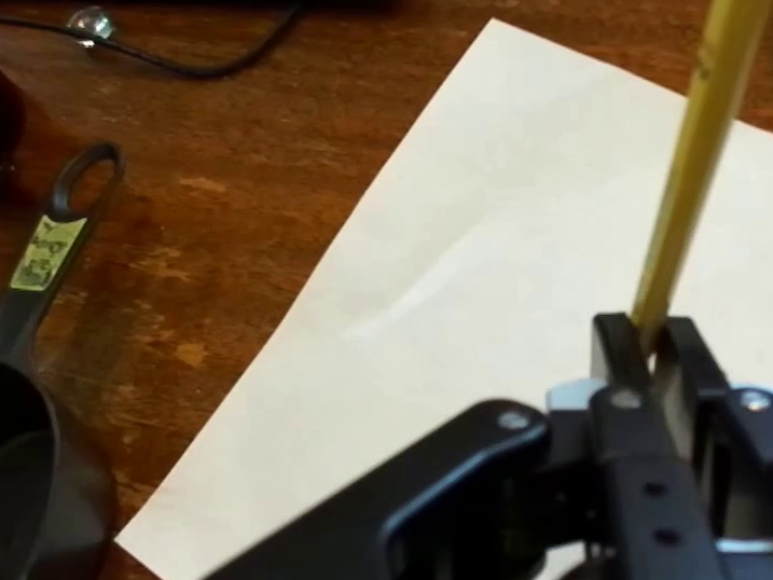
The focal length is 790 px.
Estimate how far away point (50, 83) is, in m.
0.338
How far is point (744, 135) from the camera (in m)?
0.266
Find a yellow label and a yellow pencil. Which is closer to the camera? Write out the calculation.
Yellow label: at (53, 239), depth ~ 24.9 cm
Yellow pencil: at (743, 8), depth ~ 9.7 cm
Compare the depths: 9.7 < 24.9
Closer to the camera: yellow pencil
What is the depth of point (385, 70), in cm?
30.6
